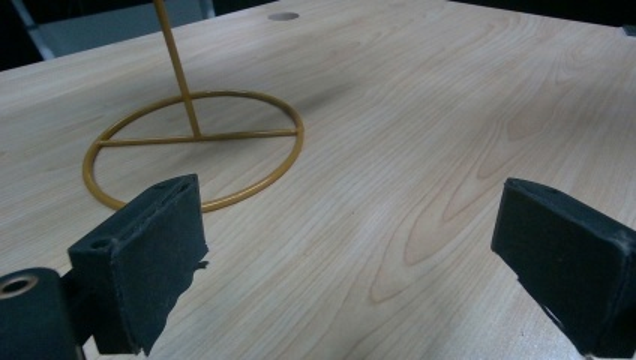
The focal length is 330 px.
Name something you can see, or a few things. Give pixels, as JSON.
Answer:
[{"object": "gold wire stand", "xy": [195, 131]}]

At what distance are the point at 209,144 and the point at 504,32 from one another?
0.42m

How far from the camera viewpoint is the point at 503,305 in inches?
5.62

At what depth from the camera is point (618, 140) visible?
23.9cm

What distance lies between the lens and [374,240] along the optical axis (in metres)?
0.17

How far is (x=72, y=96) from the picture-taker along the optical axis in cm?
31.7

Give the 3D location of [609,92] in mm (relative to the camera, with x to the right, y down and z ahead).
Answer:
(270, -81, 297)

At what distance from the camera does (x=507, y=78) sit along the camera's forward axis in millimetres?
324

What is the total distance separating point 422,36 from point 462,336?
0.40m

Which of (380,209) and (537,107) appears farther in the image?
(537,107)

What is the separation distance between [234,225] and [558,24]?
53.5 cm

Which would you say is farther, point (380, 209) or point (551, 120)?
point (551, 120)

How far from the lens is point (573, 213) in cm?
6.9

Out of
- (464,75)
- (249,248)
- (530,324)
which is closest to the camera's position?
(530,324)

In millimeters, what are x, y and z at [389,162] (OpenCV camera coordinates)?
(50, -12, 223)

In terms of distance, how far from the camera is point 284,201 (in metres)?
0.20

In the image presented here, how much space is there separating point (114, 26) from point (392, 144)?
1.67 meters

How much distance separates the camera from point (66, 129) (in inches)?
10.56
